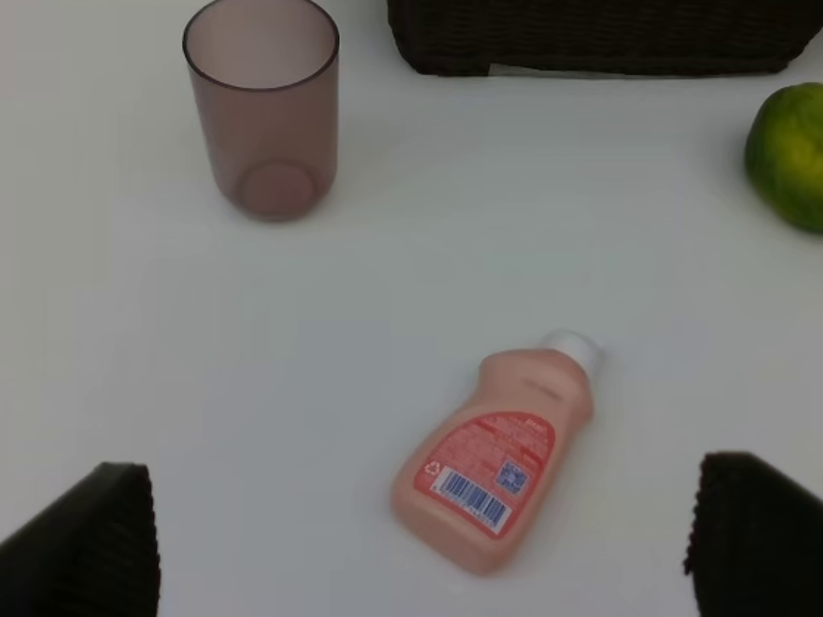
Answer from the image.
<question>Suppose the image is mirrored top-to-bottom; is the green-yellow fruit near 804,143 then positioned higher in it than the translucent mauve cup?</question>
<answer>Yes</answer>
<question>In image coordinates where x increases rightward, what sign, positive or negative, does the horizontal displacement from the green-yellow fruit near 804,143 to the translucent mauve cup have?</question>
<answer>Negative</answer>
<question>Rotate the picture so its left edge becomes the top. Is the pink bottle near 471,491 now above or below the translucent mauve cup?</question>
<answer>Below</answer>
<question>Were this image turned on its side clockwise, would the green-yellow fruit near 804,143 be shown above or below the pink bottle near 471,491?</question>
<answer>Below</answer>
